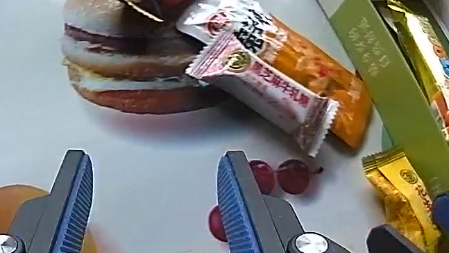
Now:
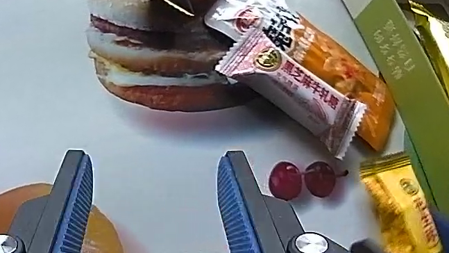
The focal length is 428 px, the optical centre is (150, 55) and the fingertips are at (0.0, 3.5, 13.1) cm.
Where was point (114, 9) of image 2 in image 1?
[88, 18]
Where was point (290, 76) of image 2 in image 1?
[259, 76]
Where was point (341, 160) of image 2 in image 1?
[314, 157]
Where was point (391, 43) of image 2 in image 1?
[366, 40]
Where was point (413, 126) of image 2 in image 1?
[390, 121]
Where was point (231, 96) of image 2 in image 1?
[203, 97]
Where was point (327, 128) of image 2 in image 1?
[298, 126]
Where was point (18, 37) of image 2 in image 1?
out of view
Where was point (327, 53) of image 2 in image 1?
[300, 53]
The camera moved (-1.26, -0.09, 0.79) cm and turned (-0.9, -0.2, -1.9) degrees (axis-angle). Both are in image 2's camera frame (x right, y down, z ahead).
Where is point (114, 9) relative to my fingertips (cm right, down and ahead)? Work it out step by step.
Same point in image 1: (88, 18)
Lens distortion: small
Without the rotation = (88, 18) rotated by (0.9, 0.2, 1.9) degrees = (91, 9)
Shift in x = 91 − 114 = -23 px
Pixels from centre = 91 − 150 = -59 px
Depth = (focal length × move right − pixels from centre × move ahead) / shift = (428 × (-1.26) − (-59) × 0.79) / (-23) = (-539.28 − (-46.61)) / (-23) = -492.67 / (-23) = 21.4 cm
Right of the camera = (x − centre x) × depth / focal length = (114 − 150) × 21.4 / 428 = -1.8 cm
Down from the camera = (y − centre y) × depth / focal length = (9 − 55) × 21.4 / 428 = -2.3 cm
Offset = (right, down, depth) − fingertips = (-1.8, -2.3, 21.4) − (0.0, 3.5, 13.1) = (-1.8, -5.8, 8.3) cm
Between the fingers? no
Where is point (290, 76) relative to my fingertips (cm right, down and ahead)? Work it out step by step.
Same point in image 1: (259, 76)
Lens distortion: too large to triangulate
Depth ≈ 19.1 cm
Right of the camera ≈ 6.5 cm
Down from the camera ≈ 0.9 cm
Offset = (right, down, depth) − fingertips = (6.5, 0.9, 19.1) − (0.0, 3.5, 13.1) = (6.5, -2.6, 6.0) cm
Between the fingers? no
